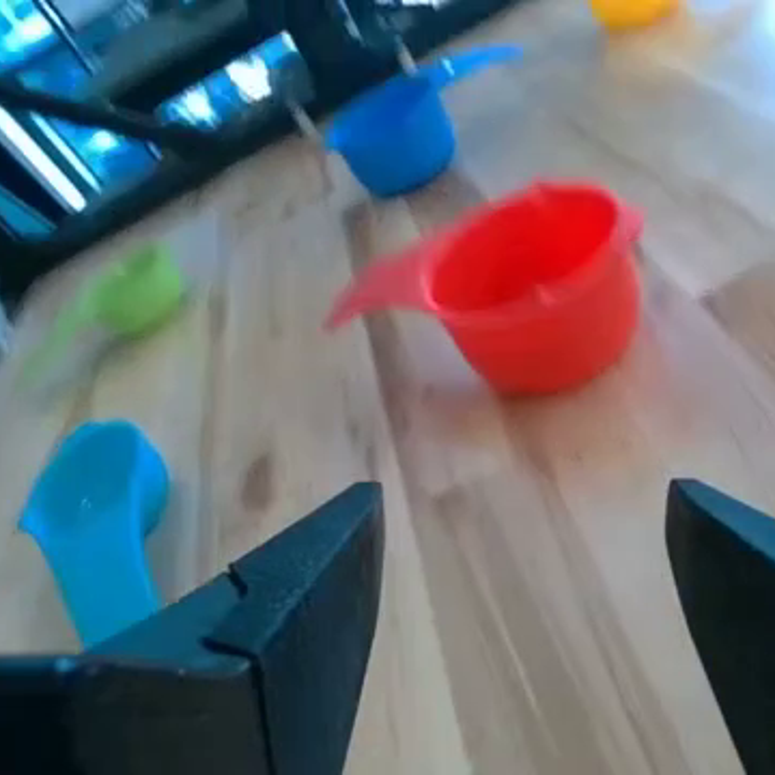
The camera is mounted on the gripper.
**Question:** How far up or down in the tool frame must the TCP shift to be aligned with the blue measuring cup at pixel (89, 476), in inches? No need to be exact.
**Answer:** down: 4 in

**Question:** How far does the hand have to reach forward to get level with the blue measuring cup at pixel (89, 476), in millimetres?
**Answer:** 196 mm

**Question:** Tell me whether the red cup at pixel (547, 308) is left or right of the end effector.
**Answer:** right

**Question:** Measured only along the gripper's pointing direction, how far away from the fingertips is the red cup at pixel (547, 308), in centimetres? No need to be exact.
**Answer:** 13 cm

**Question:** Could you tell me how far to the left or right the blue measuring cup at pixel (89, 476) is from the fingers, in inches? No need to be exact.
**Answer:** left: 7 in

